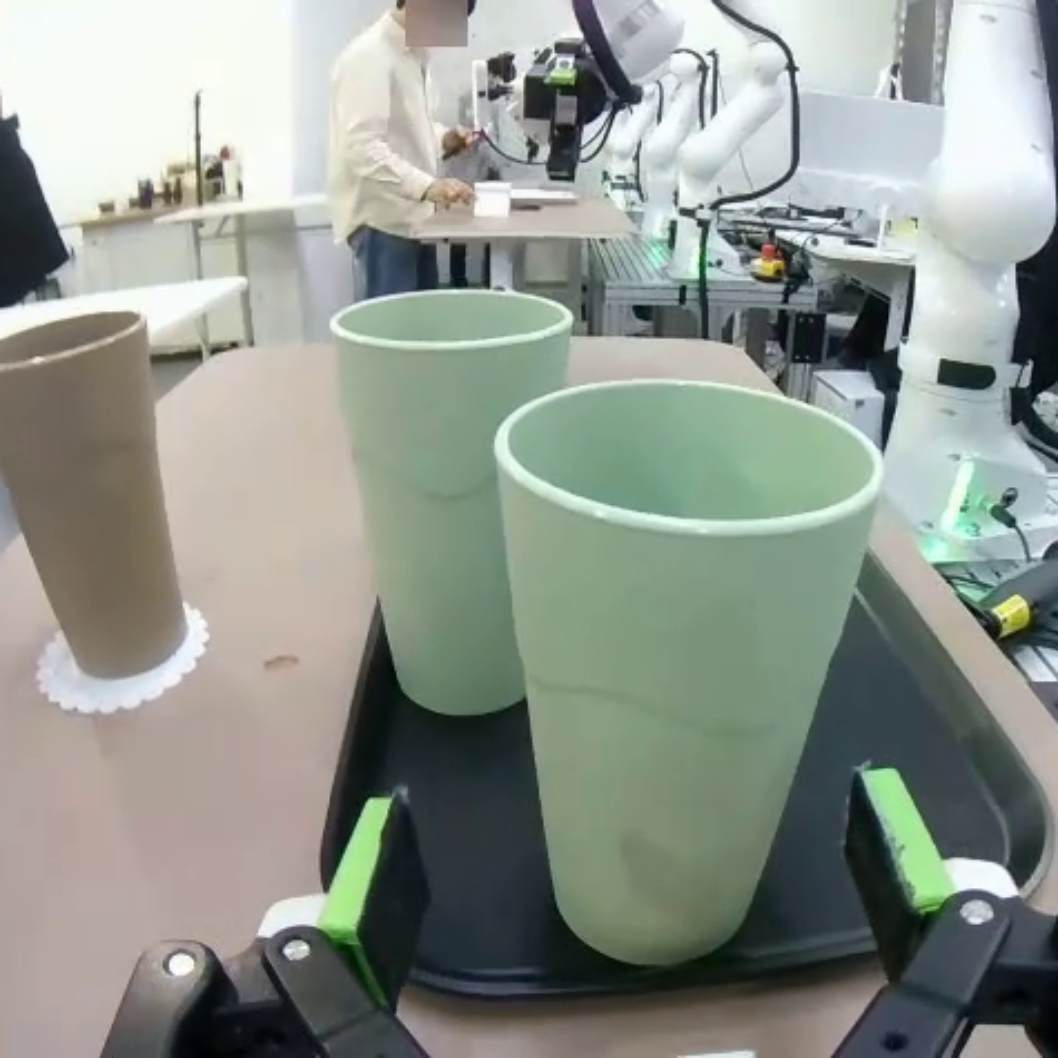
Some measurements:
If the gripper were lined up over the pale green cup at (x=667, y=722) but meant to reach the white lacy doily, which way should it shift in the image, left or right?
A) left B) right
A)
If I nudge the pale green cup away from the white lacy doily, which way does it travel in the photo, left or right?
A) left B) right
B)
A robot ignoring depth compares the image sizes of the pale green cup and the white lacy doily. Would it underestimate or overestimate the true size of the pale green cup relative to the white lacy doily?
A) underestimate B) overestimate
B)
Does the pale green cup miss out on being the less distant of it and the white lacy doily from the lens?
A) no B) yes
A)
